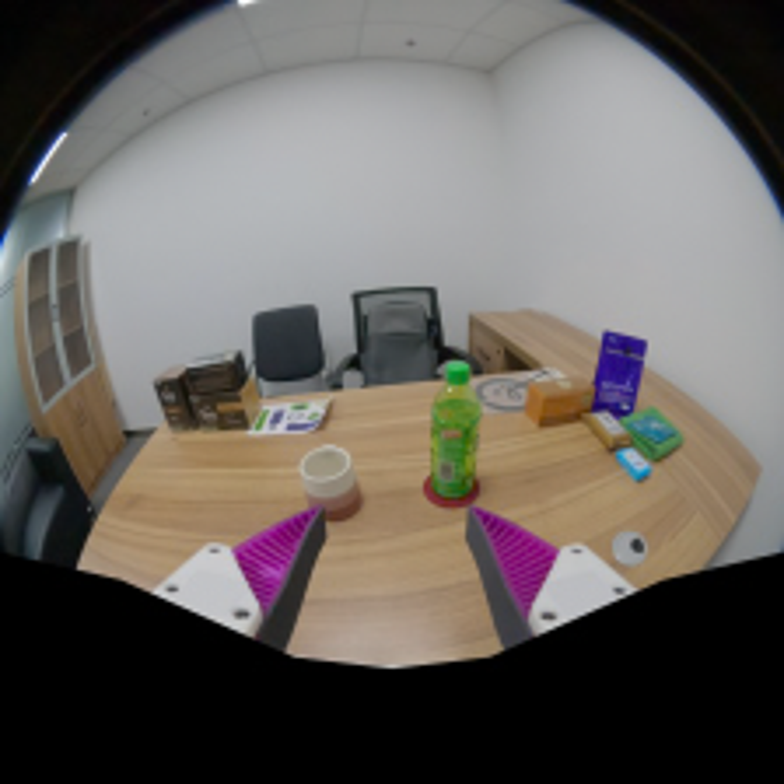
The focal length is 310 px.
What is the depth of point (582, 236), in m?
1.06
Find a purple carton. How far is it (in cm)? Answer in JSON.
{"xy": [621, 358], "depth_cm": 53.5}
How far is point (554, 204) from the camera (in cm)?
118.6
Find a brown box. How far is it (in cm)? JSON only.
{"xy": [558, 400], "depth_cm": 54.9}
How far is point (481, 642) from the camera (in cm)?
22.5
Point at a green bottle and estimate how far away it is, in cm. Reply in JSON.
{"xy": [456, 411], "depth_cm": 36.1}
